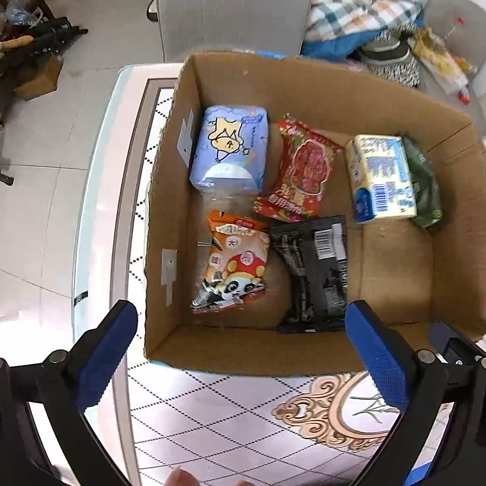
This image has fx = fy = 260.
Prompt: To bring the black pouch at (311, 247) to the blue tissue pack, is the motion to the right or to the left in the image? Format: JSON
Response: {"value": "left"}

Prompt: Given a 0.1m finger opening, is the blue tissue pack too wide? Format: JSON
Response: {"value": false}

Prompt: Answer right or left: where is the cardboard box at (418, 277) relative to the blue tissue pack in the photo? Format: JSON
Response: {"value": "right"}

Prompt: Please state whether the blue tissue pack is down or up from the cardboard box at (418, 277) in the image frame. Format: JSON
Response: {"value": "up"}

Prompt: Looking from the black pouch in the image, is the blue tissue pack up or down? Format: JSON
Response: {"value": "up"}

